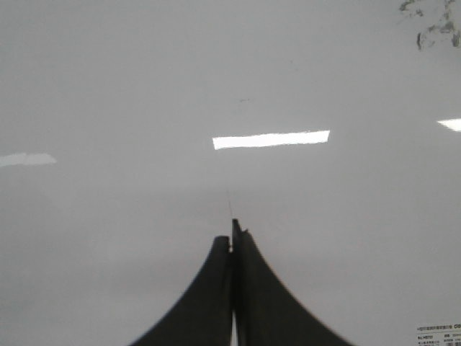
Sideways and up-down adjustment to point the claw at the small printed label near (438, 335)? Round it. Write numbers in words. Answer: right by seven inches / down by seven inches
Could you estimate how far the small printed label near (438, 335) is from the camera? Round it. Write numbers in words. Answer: twelve inches
